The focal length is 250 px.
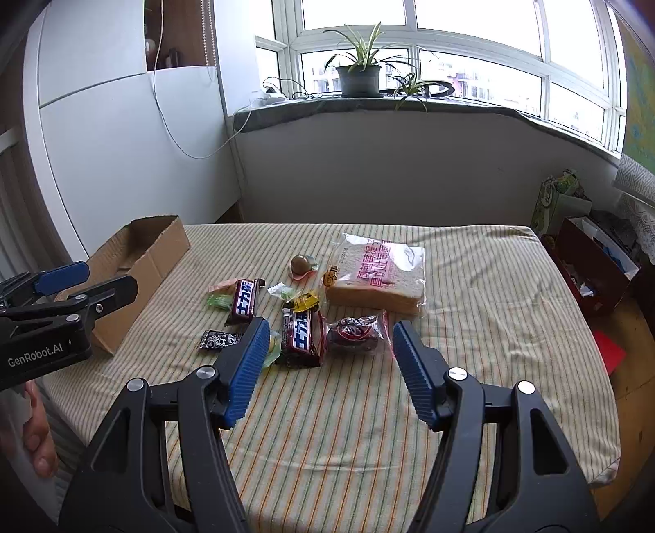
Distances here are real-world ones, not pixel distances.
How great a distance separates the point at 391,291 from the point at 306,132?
635 millimetres

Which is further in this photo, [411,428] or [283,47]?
[283,47]

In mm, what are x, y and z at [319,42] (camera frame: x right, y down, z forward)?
(-51, -1214, 1031)

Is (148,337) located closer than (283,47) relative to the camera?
Yes

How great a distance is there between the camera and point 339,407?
0.184 metres

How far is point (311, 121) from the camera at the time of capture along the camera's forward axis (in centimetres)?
68.0

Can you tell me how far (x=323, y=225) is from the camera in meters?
0.416

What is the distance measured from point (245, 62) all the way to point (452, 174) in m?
0.874

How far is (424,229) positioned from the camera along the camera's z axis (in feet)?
1.258

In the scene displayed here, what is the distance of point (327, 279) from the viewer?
0.264m

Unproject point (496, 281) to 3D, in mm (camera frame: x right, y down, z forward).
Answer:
(216, 29, 274)

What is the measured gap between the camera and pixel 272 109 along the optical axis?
2.219ft

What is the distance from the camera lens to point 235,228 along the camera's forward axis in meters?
0.432

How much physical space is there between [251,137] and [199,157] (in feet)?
0.631

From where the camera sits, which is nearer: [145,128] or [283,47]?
[145,128]

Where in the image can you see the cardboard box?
(135,262)

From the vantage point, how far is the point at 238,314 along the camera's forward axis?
253mm

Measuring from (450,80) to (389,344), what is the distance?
4.920 feet
